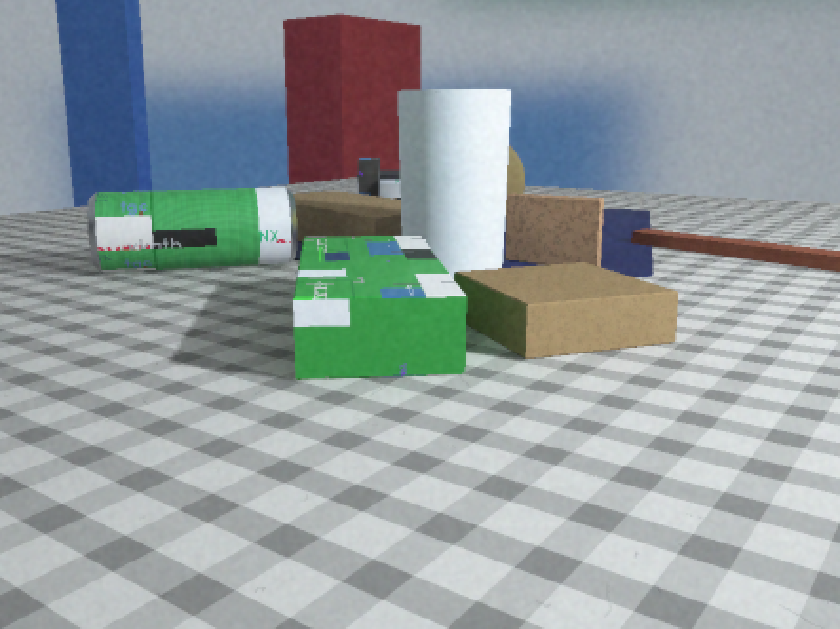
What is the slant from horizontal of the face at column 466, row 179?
88 degrees

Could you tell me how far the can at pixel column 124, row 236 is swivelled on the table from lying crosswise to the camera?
16 degrees

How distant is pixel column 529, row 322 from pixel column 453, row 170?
0.179m

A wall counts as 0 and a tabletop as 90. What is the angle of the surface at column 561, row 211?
0 degrees

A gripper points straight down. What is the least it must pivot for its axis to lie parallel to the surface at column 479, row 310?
0 degrees

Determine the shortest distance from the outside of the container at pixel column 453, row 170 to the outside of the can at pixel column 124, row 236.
0.071m

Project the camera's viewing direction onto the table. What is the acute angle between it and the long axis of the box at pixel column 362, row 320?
6 degrees

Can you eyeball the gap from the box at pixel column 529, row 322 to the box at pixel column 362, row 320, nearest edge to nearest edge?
0.010m

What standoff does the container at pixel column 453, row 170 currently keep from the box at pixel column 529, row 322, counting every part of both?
0.087m

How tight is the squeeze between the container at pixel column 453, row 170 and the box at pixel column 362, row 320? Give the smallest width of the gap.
0.035m

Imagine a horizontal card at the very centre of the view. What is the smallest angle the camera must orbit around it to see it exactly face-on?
76 degrees

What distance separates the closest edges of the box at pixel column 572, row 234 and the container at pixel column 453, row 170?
0.015m

